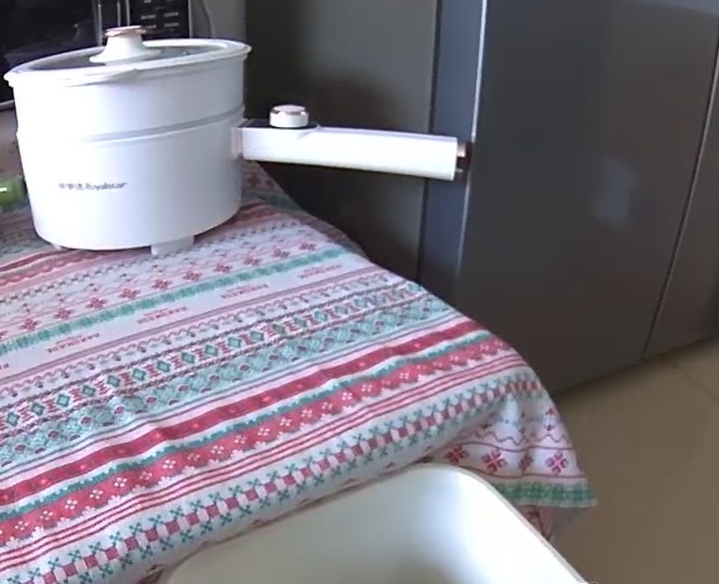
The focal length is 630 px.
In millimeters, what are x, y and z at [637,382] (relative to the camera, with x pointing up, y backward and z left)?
(-132, -970, -455)

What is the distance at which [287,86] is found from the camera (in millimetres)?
938

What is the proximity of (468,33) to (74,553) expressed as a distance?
53.1 cm

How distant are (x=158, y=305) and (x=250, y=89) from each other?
27.21 inches

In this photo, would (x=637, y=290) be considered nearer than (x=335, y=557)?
No

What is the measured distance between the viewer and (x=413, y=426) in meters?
0.376

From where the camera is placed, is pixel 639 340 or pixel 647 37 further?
pixel 639 340

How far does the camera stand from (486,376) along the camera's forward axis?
421 millimetres

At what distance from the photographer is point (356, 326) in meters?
0.470

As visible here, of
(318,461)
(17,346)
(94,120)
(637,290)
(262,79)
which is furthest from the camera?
(262,79)

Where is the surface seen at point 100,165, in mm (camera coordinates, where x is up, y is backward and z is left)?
(115, -512, 217)

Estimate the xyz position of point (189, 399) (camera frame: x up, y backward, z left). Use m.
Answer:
(-0.065, -0.383, 0.105)

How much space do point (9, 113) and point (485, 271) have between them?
593 millimetres

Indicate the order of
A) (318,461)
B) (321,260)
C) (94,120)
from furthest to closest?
(321,260) > (94,120) > (318,461)

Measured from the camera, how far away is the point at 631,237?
79.3 cm

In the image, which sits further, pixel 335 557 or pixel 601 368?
pixel 601 368

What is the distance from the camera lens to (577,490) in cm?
44.9

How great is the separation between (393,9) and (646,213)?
41.3 centimetres

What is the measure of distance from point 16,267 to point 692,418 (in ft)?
3.118

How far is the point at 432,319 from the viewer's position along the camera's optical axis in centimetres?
48.4

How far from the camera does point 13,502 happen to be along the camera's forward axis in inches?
11.57

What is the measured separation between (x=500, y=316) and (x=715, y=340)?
67.2 cm

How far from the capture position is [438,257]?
69.4cm
